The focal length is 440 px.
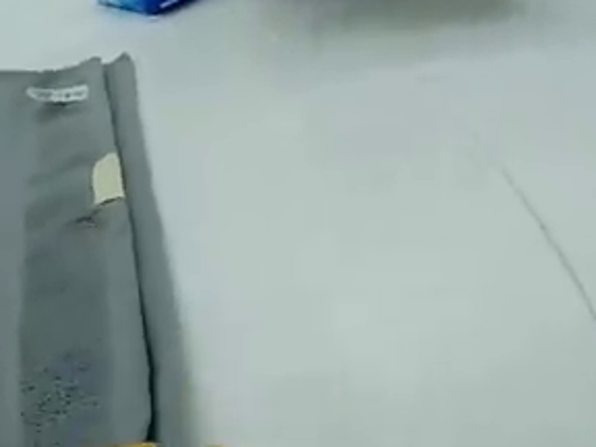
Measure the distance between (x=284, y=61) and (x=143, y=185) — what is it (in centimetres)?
13.7

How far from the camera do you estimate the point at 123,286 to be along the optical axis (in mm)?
173

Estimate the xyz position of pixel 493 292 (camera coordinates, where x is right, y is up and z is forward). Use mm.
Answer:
(80, -26, 162)

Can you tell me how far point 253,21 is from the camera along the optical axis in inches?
13.42

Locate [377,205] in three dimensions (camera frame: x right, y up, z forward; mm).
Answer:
(36, 8, 196)

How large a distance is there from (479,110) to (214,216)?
163 mm

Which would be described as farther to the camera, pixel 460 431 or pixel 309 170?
pixel 309 170

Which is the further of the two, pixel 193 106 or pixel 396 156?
pixel 193 106

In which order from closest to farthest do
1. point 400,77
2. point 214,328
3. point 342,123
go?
point 214,328 < point 342,123 < point 400,77

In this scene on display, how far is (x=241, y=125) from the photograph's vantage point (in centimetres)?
24.6

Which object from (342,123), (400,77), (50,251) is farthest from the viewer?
(400,77)

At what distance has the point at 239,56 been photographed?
30.1 cm

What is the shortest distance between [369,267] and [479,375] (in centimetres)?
6.2

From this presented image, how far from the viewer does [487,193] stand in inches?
7.70

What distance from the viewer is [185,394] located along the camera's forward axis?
0.480ft

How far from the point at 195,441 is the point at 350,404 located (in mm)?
55

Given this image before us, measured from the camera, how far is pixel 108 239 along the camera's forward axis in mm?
190

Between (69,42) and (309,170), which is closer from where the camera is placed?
(309,170)

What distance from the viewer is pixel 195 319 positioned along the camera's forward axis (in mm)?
167

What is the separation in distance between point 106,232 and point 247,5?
0.906ft

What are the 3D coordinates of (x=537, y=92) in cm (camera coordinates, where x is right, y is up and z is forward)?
(16.0, 8.3, 24.4)

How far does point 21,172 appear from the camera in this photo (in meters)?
0.237

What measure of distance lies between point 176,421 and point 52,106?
0.256m
